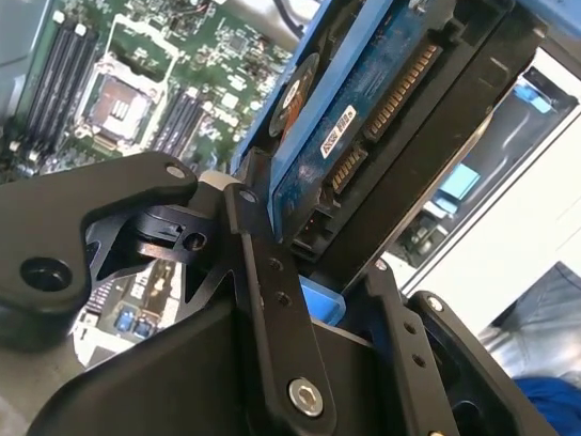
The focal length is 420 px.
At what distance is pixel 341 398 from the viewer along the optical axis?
0.08 m

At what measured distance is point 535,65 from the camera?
0.29 metres

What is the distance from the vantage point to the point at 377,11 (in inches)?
4.60

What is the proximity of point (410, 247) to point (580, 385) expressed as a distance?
0.95 metres

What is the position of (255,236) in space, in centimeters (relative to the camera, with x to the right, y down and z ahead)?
(-0.8, 0.4, 10.1)

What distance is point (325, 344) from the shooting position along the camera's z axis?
0.299ft

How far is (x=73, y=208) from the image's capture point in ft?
0.26

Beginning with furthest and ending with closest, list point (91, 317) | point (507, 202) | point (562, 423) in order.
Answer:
point (562, 423) → point (507, 202) → point (91, 317)

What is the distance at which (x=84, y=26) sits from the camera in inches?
15.75

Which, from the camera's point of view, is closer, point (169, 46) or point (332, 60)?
point (332, 60)

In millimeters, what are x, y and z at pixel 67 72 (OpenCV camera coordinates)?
(-228, -149, 421)

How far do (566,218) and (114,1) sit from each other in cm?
61.6

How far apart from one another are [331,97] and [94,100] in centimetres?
39.1

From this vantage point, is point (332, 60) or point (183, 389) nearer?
point (183, 389)

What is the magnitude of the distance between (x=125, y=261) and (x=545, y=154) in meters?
0.34

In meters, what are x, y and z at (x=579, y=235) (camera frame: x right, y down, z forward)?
(0.410, 0.025, 0.605)

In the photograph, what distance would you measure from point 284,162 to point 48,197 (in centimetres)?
7.1

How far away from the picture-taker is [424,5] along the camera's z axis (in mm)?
101

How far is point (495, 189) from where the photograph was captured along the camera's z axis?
35.6 centimetres

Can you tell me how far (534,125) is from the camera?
0.34m

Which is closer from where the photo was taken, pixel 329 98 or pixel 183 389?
pixel 183 389

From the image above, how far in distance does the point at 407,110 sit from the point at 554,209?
57.9 cm

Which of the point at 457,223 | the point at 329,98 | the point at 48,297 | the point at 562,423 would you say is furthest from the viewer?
the point at 562,423
